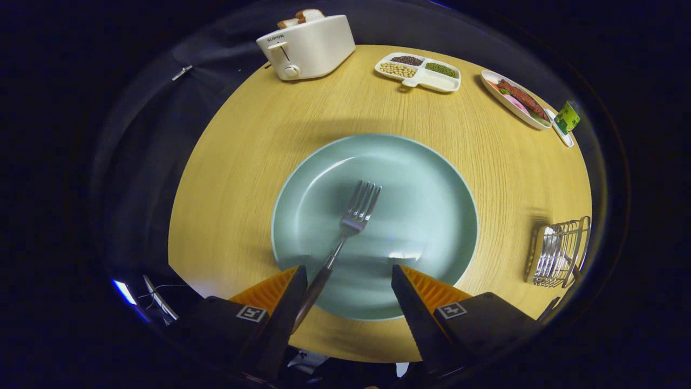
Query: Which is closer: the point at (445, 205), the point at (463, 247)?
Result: The point at (463, 247), it seems.
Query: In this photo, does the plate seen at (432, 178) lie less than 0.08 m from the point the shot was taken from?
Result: no
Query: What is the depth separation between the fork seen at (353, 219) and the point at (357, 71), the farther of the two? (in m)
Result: Looks like 0.088 m.
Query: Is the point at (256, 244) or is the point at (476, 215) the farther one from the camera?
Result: the point at (256, 244)
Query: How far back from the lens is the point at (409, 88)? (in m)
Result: Somewhere near 0.230 m.
